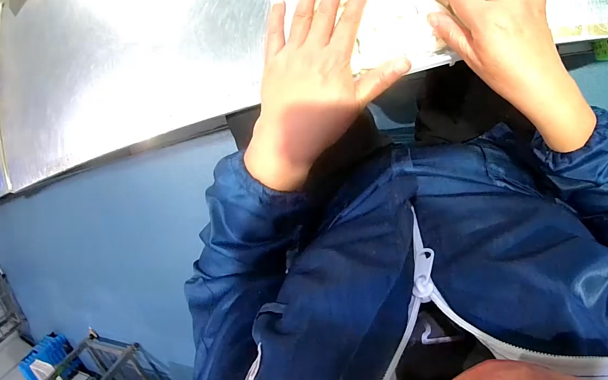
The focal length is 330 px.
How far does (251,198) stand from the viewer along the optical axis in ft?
0.952

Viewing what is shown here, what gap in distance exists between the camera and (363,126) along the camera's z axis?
0.453 metres

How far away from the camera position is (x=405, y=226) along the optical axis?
213 mm

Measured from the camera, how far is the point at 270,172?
11.31 inches

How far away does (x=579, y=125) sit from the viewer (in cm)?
20.6

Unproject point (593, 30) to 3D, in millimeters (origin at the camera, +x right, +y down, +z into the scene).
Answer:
(317, -177, 236)

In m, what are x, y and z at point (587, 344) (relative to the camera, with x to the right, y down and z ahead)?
(0.116, 0.077, 0.096)

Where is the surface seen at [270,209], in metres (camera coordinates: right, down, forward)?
(-0.029, 0.017, 0.291)

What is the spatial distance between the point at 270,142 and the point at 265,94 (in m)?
0.050

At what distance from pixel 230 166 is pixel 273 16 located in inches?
5.86

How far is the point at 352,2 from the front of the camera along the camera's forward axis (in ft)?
0.916

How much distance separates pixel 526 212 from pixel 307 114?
7.23 inches

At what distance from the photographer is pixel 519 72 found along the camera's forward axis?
20.9 centimetres

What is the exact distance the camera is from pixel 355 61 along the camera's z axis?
317mm

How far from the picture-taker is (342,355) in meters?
0.137
